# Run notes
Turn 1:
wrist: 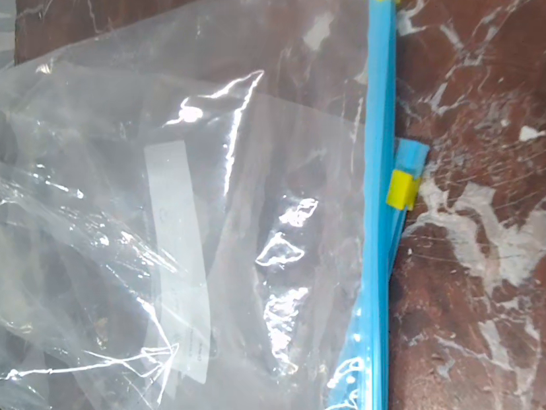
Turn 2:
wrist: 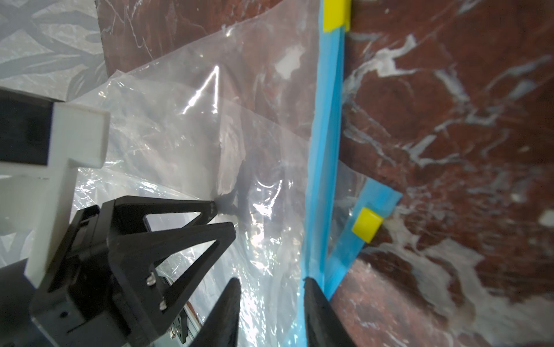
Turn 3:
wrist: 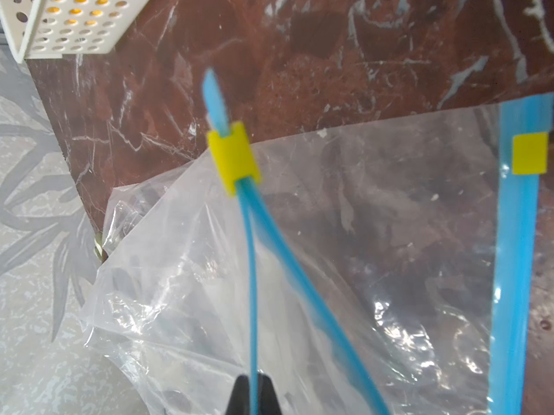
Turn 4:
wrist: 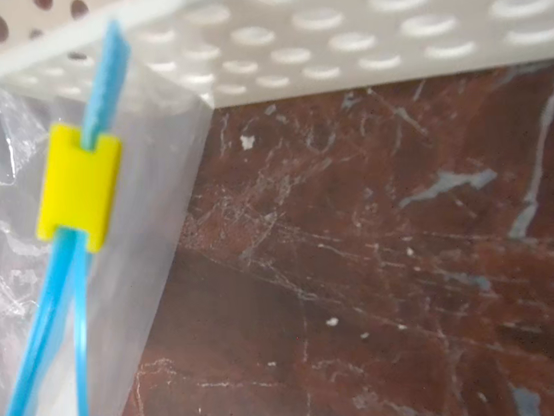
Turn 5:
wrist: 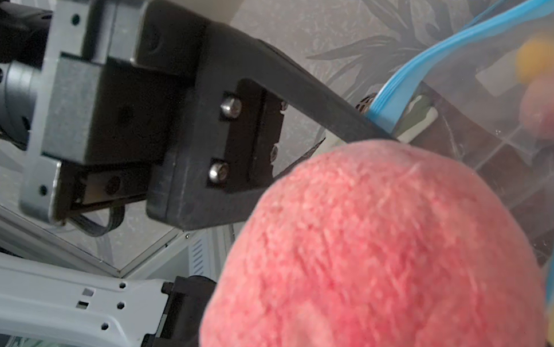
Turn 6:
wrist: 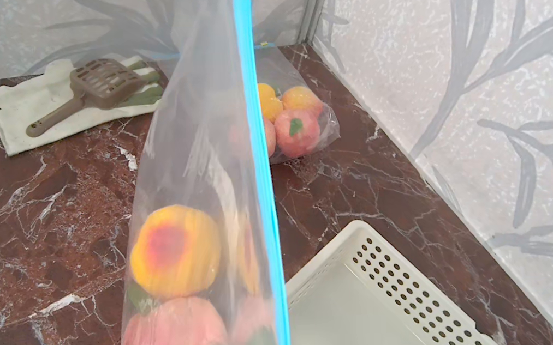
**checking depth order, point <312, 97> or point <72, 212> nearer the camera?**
point <72, 212>

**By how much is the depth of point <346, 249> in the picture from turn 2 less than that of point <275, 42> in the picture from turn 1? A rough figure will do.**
140 mm

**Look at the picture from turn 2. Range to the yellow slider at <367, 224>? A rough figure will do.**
92 mm

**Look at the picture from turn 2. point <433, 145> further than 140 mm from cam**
no

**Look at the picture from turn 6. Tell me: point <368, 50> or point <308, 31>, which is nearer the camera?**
point <368, 50>

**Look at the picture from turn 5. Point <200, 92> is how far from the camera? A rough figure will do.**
135 mm

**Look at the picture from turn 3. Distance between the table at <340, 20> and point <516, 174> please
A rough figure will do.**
101 mm

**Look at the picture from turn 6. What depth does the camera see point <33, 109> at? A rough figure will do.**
570 mm

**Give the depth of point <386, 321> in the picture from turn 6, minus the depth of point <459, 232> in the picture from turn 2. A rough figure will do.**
406 mm

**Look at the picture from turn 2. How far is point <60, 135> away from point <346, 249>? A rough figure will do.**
159 mm

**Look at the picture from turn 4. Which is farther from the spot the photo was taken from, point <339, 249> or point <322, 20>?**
point <339, 249>

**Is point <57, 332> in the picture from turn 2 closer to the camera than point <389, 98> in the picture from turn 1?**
yes

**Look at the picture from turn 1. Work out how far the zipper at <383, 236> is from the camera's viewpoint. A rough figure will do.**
179 mm

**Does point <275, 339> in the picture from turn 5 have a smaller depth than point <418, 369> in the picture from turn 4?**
yes

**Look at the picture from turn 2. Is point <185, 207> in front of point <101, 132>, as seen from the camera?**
no

